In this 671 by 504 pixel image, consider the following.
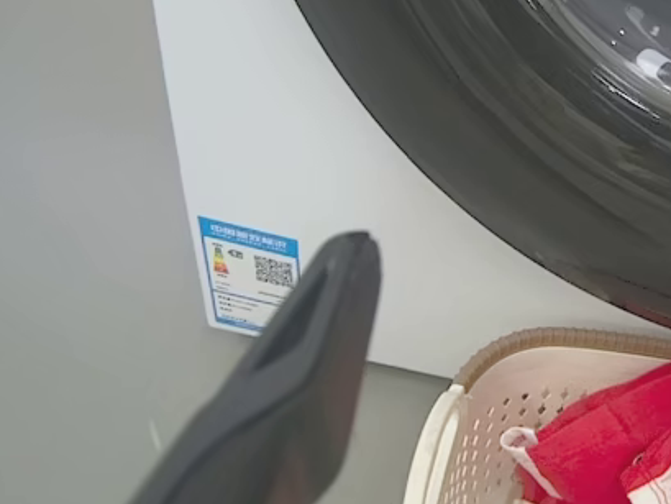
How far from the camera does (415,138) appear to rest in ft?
1.36

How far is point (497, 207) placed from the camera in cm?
42.5

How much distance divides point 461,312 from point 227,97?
211 millimetres

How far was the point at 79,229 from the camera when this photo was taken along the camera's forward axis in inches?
30.63

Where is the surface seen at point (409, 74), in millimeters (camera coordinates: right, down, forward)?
(33, -85, 391)

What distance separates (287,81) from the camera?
0.47 meters

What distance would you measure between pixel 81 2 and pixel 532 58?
2.336 feet

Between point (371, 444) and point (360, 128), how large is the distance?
24.4 cm

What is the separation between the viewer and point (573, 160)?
394 mm

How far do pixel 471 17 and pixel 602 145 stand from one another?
93mm

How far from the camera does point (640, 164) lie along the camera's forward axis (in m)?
0.39

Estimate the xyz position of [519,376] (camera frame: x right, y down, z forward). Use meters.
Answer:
(0.110, 0.077, 0.502)

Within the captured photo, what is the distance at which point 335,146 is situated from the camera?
0.49 metres

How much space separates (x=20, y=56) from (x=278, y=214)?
18.90 inches

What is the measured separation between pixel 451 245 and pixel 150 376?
272 mm

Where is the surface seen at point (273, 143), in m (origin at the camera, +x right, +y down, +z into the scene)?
(-0.037, -0.066, 0.509)

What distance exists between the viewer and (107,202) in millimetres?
797

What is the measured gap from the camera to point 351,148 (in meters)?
0.49
